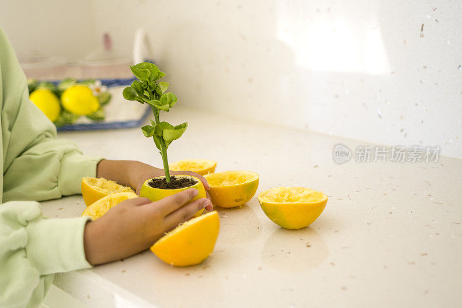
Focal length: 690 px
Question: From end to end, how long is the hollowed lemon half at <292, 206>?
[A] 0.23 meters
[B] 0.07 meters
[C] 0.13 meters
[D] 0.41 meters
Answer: B

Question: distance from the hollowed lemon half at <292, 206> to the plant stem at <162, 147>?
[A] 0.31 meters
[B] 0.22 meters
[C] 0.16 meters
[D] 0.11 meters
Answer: C

